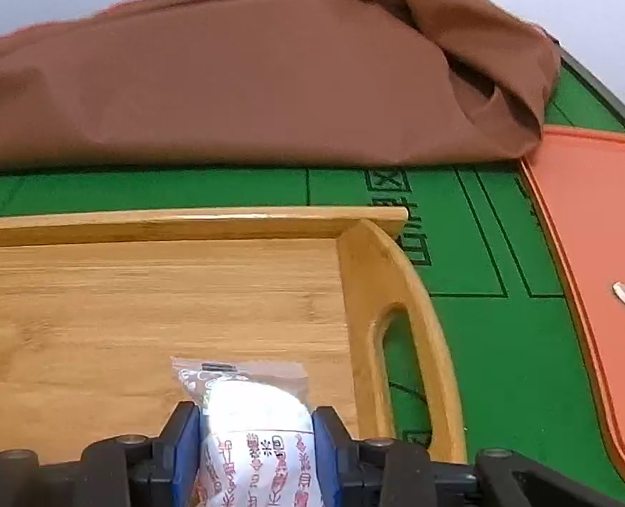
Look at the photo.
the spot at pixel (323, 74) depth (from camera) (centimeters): 41.7
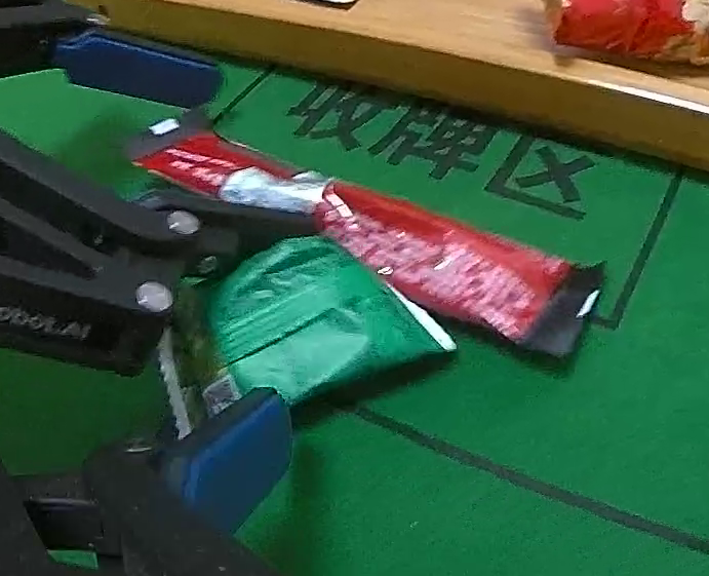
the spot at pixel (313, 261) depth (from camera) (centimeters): 18.4
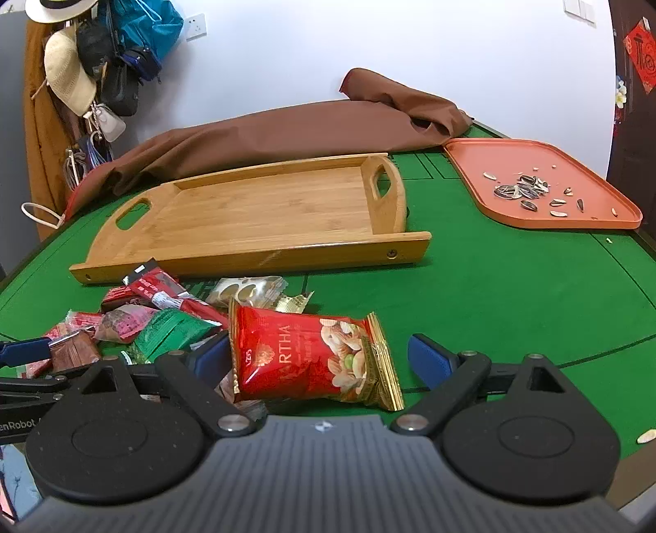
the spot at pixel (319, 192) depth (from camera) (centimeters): 36.2
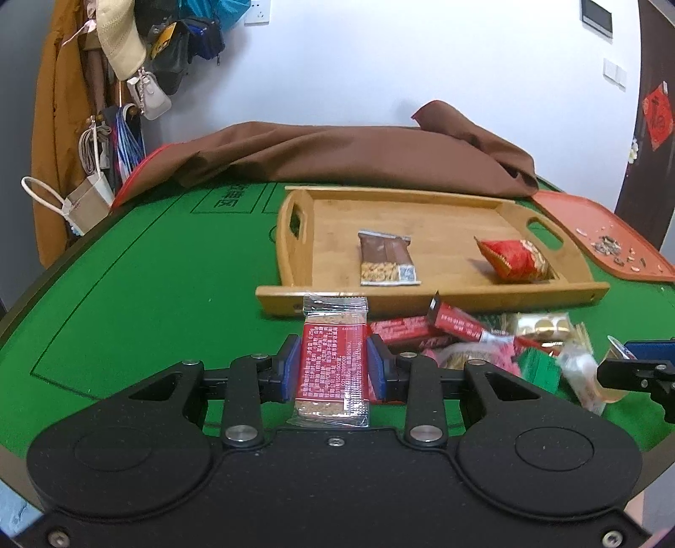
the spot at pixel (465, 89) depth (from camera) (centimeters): 89.7
